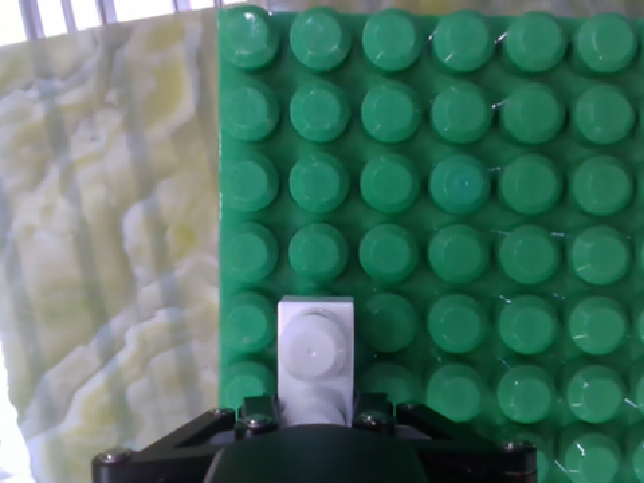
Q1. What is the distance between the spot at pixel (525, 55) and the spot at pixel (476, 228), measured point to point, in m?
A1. Approximately 0.070 metres.

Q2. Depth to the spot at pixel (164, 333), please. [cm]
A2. Roughly 33.3 centimetres.

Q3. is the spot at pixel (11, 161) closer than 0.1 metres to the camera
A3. No

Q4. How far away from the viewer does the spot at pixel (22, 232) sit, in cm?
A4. Around 32.8 centimetres.

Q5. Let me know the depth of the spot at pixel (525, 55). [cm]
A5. Its depth is about 23.7 centimetres.

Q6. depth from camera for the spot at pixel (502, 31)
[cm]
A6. Roughly 24.3 centimetres.

